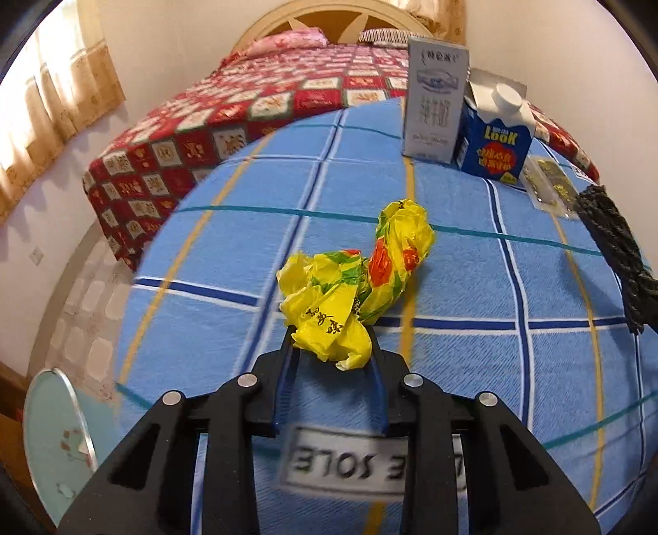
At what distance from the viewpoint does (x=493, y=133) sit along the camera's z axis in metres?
0.18

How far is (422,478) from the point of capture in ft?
0.13

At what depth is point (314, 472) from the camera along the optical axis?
0.09 meters

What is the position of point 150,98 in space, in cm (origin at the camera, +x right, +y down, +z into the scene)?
(-154.3, -148.9, 138.2)

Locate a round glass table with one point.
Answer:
(54, 432)

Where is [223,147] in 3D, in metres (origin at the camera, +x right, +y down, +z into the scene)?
(-0.240, -0.279, 0.489)

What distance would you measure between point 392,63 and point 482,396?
1059 millimetres

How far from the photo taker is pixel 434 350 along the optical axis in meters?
0.12

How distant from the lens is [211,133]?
1.500 feet

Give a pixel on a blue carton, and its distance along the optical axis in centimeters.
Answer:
(496, 140), 18.2 centimeters

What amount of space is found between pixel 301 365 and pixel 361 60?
1.11 meters

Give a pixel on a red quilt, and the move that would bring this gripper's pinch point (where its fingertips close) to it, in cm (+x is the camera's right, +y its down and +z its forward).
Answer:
(206,136), offset (-27.6, -33.6, 33.3)

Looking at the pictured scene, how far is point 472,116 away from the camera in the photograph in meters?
0.17

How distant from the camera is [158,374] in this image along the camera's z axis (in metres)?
0.11

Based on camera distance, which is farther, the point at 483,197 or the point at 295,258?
the point at 483,197

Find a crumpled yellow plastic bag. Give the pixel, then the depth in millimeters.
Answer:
[354,284], 108 millimeters

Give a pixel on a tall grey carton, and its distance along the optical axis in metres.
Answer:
(436, 103), 0.183 metres

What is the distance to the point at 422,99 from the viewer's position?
0.18 meters

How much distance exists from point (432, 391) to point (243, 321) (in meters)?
0.11

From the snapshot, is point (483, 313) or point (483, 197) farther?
point (483, 197)

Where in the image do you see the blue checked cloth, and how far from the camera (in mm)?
(473, 379), 111 mm

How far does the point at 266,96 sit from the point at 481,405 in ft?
2.01

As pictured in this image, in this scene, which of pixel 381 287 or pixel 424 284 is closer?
pixel 381 287
